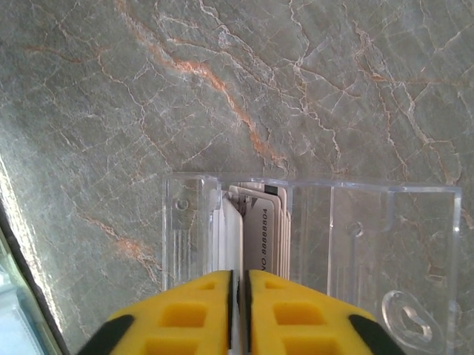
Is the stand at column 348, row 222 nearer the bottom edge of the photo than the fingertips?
No
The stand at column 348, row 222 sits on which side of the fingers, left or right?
Right
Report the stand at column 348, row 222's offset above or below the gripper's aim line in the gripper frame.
Down 3.8 centimeters
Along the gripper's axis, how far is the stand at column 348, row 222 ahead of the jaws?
Approximately 8.7 centimeters
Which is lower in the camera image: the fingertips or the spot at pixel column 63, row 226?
The fingertips
